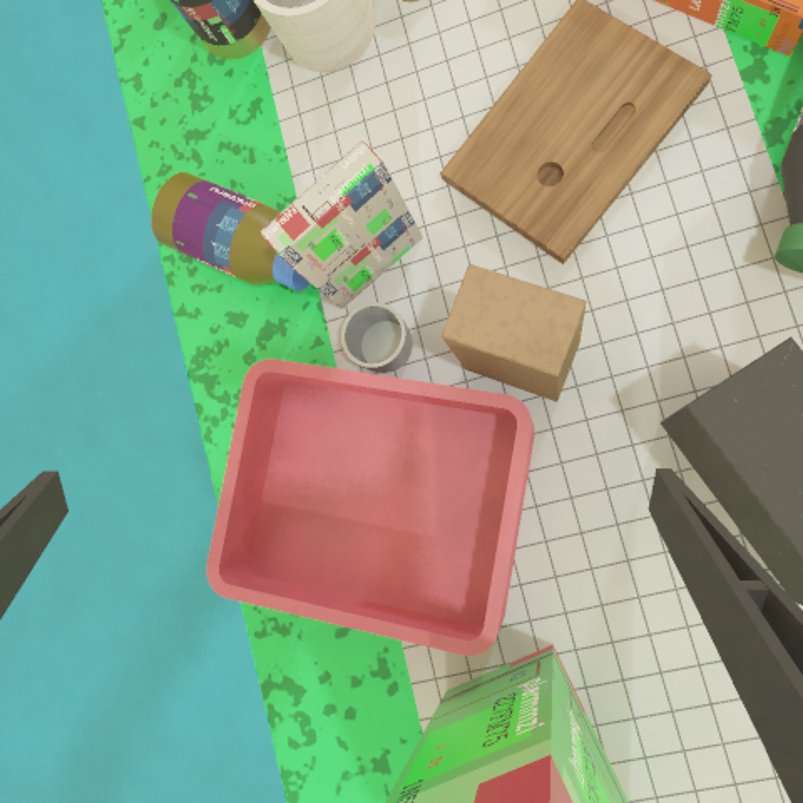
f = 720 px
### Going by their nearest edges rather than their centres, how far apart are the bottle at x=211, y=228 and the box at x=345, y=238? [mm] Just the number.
7

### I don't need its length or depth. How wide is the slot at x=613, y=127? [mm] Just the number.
8

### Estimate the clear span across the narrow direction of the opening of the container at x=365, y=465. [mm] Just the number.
110

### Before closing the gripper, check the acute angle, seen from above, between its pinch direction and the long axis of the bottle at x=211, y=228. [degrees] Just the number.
26

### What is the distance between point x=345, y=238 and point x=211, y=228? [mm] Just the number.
89

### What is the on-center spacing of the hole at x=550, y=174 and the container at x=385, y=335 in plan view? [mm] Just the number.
129

